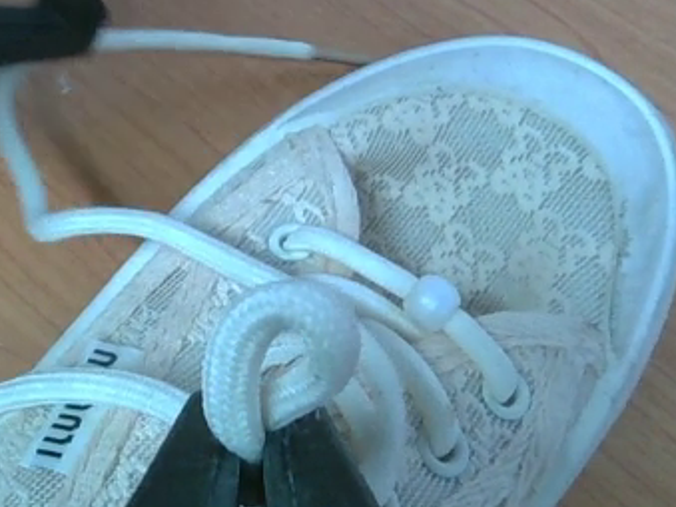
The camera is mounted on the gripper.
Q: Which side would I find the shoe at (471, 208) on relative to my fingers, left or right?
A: right
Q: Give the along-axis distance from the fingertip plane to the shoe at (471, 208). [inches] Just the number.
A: 2.7
